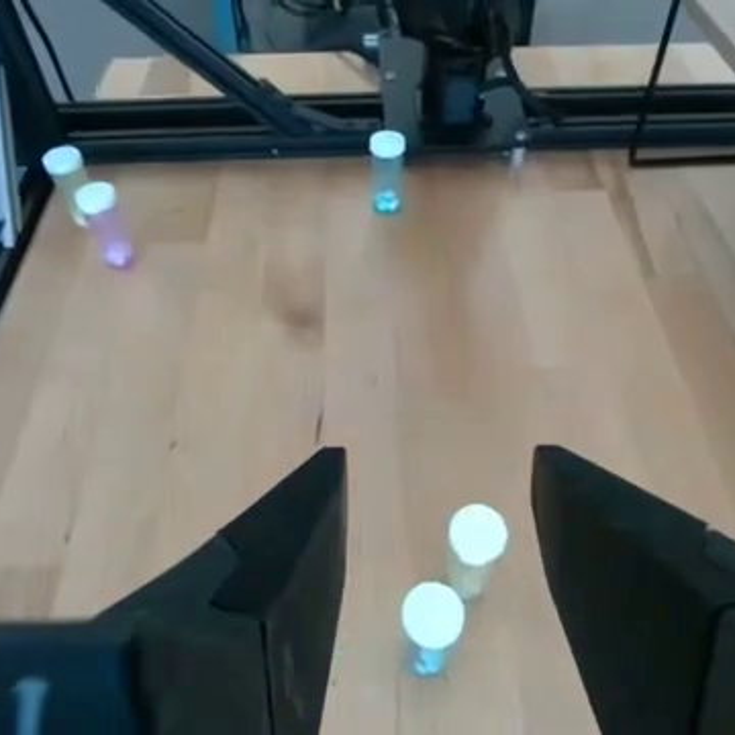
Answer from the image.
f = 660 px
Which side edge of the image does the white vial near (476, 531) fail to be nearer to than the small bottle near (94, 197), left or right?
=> left
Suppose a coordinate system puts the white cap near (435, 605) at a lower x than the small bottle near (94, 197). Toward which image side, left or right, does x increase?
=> left
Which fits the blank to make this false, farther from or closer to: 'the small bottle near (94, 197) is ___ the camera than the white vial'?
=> closer to
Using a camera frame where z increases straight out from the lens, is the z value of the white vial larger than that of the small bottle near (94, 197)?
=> no
